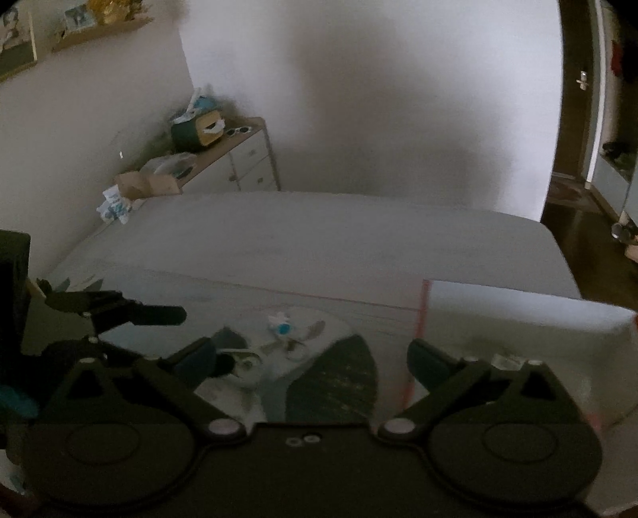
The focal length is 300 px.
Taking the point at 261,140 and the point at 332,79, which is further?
the point at 261,140

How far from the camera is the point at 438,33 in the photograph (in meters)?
0.733

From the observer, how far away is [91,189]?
0.771 meters

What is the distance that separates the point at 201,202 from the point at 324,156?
707 mm

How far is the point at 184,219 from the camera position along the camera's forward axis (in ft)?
2.216

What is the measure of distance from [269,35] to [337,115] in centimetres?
46.4

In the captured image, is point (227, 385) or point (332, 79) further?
point (332, 79)

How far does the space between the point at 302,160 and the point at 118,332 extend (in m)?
1.111

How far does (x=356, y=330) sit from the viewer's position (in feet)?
1.200

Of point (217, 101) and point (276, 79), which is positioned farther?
point (217, 101)

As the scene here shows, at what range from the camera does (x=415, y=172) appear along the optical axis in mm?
1162

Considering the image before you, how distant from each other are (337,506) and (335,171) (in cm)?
135.0

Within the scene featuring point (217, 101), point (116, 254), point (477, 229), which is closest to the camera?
point (477, 229)

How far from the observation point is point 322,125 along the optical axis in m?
1.150

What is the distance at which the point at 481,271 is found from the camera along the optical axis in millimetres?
401

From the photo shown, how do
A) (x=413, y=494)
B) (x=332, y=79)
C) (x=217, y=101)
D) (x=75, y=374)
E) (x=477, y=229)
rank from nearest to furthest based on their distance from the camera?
(x=413, y=494), (x=75, y=374), (x=477, y=229), (x=332, y=79), (x=217, y=101)

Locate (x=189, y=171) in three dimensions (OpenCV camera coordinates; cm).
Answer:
(-40.3, -33.1, 87.5)

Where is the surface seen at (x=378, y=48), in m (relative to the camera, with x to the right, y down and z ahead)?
(0.244, -0.832, 0.854)

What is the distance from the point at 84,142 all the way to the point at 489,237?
3.803 ft

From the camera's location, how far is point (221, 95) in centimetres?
116.9

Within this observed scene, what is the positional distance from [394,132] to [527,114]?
573 mm

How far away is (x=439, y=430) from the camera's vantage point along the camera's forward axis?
52mm

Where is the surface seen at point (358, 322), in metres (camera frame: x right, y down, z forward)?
(0.058, 0.064, 0.375)
